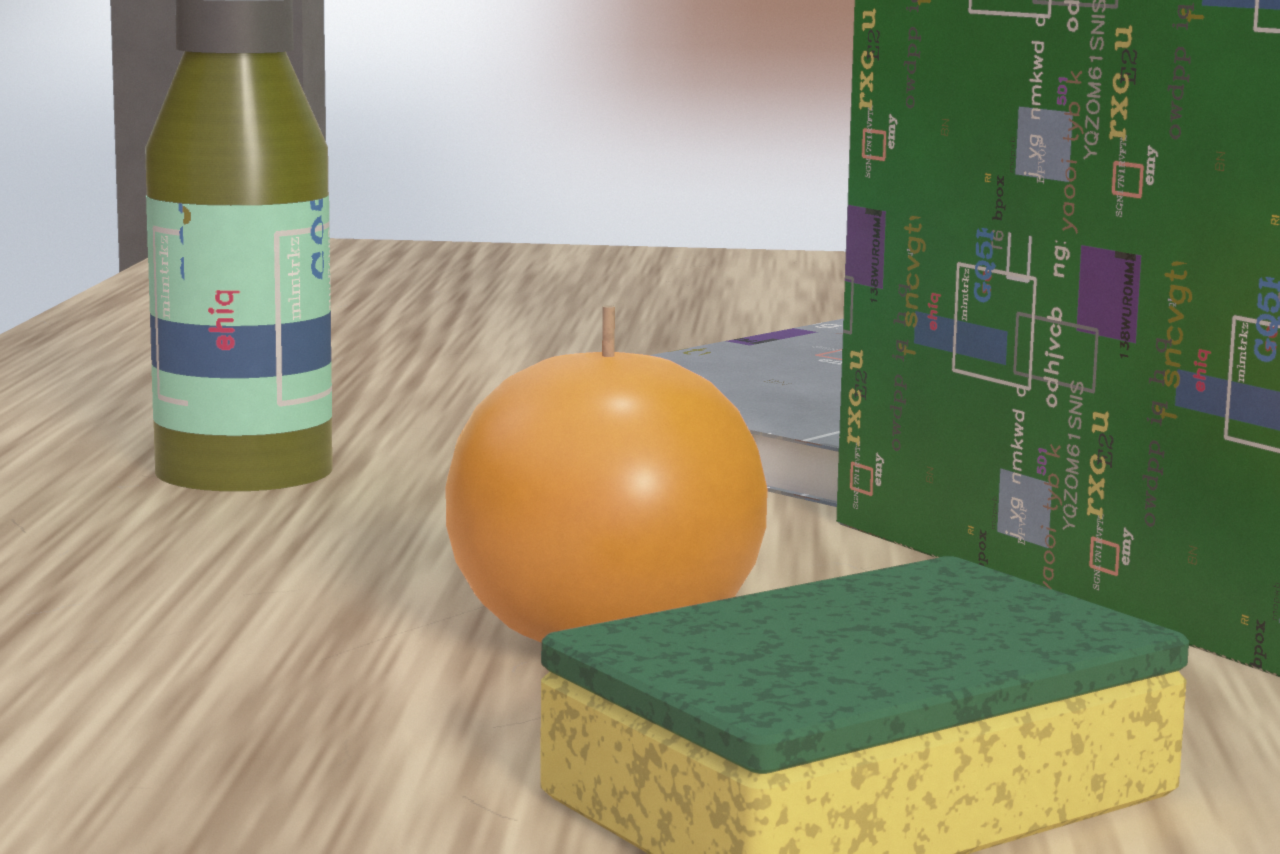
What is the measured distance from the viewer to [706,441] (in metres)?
0.452

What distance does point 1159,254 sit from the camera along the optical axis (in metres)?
0.479

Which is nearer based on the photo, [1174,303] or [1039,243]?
[1174,303]

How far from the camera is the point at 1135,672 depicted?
388mm

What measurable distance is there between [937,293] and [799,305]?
0.365 metres

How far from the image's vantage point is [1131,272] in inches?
19.13

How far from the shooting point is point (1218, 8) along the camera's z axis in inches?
18.06

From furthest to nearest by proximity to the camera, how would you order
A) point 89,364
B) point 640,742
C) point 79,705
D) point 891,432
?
point 89,364, point 891,432, point 79,705, point 640,742

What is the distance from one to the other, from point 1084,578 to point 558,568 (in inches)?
5.10

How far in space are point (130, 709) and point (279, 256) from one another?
18.2cm

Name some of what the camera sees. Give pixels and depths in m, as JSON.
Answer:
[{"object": "sponge", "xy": [862, 716], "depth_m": 0.354}]

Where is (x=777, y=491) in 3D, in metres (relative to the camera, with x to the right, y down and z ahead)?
(0.036, 0.017, 0.607)

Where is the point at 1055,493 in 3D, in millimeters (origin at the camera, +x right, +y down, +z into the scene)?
(92, 15, 512)

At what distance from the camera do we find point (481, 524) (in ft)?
1.485

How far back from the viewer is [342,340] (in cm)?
81.3

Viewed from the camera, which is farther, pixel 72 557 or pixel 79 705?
pixel 72 557

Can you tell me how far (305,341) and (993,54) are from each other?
19.7cm

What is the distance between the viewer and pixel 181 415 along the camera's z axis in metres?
0.600
